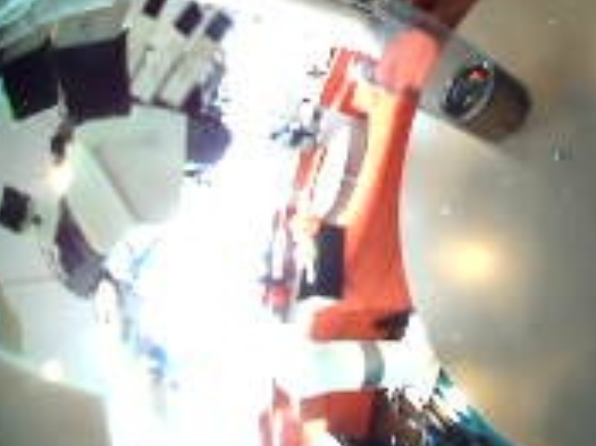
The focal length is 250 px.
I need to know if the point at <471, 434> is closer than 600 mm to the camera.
yep
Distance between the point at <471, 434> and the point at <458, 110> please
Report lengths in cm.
Around 55.6 cm, point to point.
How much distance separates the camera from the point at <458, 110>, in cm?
About 29.3 cm from the camera.
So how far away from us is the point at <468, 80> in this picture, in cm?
About 26.9 cm.
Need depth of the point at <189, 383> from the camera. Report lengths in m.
3.513 m from the camera.
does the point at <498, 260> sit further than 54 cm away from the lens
nope
